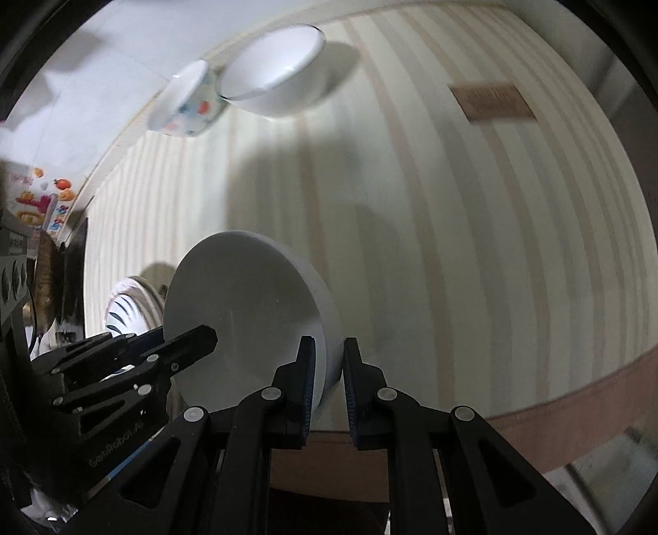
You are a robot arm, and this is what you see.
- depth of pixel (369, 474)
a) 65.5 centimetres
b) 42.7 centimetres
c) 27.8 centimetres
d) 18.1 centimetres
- d
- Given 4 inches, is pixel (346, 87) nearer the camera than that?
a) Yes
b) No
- b
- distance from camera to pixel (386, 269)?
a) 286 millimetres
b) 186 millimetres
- b
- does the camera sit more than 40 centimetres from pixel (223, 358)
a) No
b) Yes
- a
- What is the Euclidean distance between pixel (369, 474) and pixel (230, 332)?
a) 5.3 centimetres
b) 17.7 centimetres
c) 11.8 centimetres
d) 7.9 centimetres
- b
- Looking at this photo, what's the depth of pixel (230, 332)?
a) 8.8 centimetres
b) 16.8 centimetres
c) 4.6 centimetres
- b
